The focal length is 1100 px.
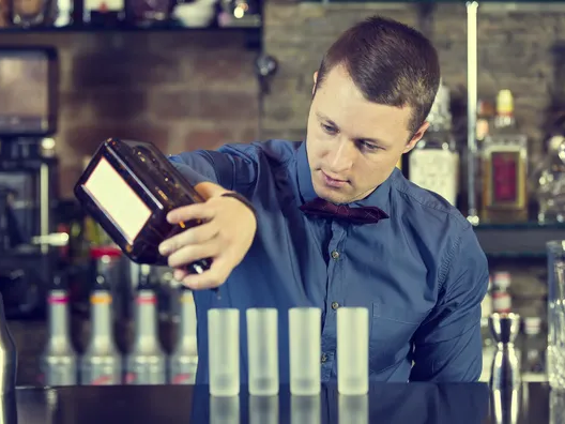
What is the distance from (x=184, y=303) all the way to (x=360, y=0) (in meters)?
0.88

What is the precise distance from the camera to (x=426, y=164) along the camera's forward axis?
8.94 feet

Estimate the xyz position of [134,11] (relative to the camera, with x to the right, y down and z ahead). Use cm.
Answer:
(-39, -53, 291)

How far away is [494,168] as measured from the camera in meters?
2.78

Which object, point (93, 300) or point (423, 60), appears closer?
point (423, 60)

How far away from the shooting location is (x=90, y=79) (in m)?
3.10

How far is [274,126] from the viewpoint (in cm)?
280

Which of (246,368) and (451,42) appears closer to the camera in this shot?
(246,368)

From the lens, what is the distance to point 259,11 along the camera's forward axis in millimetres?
2823

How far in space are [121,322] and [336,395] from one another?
5.15 feet

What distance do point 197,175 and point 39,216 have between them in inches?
60.3

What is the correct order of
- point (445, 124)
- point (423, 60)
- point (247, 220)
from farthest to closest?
1. point (445, 124)
2. point (423, 60)
3. point (247, 220)

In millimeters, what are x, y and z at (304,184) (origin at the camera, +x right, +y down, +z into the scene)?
(36, -44, 1780)

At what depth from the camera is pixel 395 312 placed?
1763mm

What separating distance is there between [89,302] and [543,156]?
4.15 ft

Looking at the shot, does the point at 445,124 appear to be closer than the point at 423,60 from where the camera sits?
No

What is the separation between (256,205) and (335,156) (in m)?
0.25

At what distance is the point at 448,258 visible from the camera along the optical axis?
1.80m

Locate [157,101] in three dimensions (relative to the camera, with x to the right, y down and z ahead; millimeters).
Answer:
(-350, -311, 3083)

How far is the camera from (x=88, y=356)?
2.81m

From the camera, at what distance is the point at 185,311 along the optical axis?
276 centimetres

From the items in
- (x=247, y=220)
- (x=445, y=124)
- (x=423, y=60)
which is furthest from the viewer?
(x=445, y=124)

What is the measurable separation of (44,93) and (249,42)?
575mm
